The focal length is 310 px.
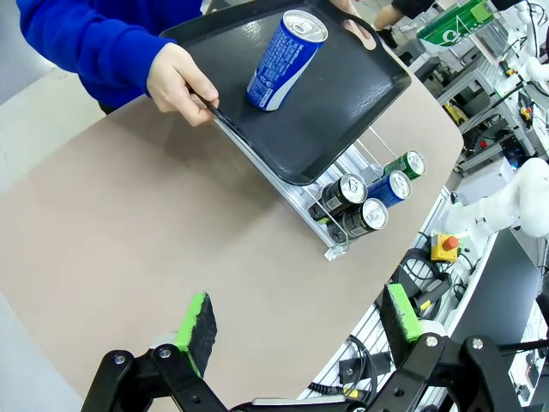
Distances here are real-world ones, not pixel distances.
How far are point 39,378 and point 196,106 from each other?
1.278 m

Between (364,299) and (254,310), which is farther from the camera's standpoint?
(364,299)

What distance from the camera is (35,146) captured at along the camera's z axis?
120.3cm

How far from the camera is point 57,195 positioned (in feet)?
1.396

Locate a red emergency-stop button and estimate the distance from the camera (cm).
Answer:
(446, 247), 79.5 cm

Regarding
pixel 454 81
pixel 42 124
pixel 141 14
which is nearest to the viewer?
pixel 141 14

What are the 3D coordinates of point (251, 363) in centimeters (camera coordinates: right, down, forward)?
(-3.6, 24.8, 46.2)

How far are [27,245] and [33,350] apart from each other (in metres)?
0.902

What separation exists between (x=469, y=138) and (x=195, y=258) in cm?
264.0

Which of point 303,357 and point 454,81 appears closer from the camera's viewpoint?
point 303,357

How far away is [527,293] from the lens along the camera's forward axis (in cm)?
89.7

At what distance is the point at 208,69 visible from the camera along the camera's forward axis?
40.6 cm

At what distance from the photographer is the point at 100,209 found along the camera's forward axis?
1.469ft

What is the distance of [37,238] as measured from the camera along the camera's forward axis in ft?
1.294

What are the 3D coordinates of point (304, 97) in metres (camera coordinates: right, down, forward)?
(0.047, -0.170, 0.448)

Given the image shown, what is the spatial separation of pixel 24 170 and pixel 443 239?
1756 mm

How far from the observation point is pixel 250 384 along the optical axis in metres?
0.449

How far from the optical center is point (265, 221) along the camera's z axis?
0.546 m
